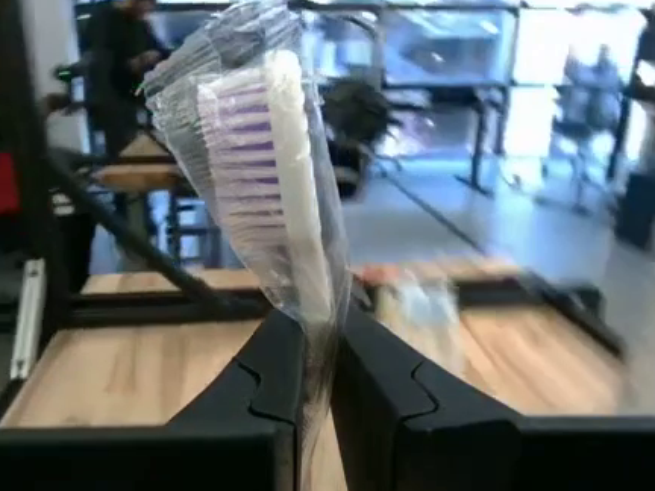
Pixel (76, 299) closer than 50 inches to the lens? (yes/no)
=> yes
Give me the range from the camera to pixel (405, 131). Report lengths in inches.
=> ~182.3 inches
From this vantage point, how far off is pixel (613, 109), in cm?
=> ~437.3 centimetres
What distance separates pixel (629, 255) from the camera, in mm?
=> ~3141 millimetres
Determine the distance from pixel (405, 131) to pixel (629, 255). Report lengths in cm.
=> ~215.7 centimetres
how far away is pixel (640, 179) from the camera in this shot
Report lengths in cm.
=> ~323.8 centimetres
